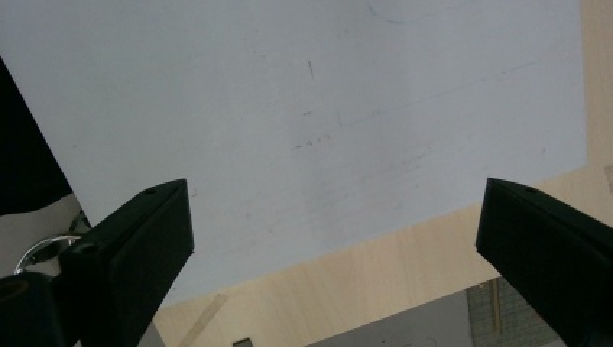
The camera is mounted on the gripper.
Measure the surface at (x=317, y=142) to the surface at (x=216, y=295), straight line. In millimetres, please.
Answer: 199mm
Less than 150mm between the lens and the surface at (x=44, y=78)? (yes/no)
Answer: No.
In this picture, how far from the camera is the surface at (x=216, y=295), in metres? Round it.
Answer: Depth: 0.34m.
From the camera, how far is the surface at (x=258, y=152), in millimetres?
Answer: Depth: 292mm.
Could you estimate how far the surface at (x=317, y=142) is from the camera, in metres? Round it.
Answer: 0.30m from the camera.
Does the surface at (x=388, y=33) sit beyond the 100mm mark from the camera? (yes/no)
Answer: Yes.
